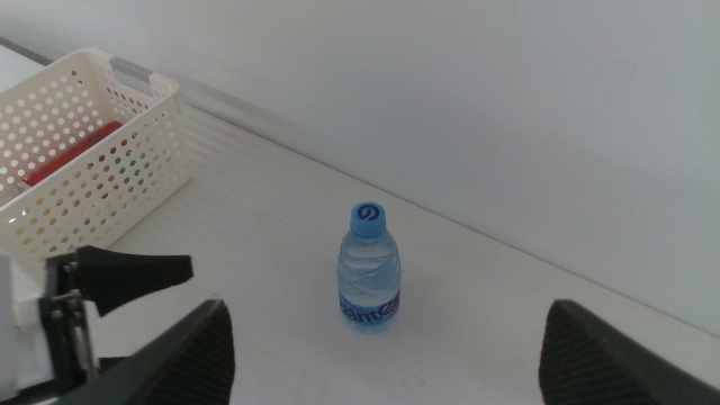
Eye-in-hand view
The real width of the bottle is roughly 5.8 centimeters.
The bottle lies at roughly 46.4 centimeters from the camera.
